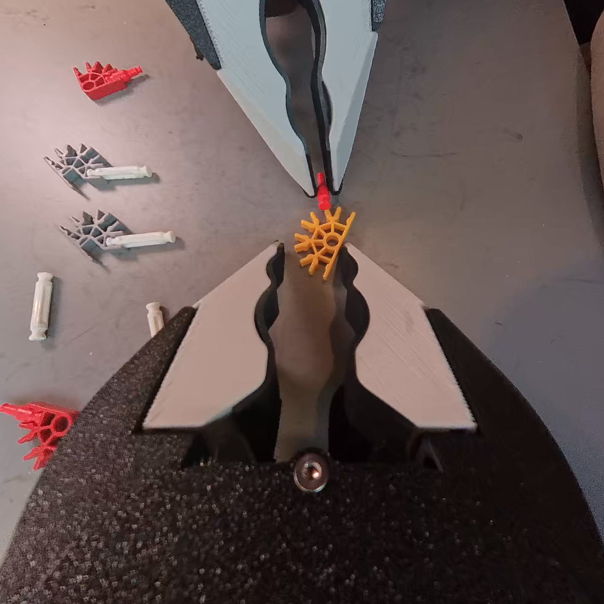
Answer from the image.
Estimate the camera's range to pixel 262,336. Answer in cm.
9.1
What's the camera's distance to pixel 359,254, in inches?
4.8
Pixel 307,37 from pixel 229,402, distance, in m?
0.223
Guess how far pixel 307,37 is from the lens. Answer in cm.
18.2
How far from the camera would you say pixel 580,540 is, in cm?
4.9
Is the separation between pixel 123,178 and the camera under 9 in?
yes
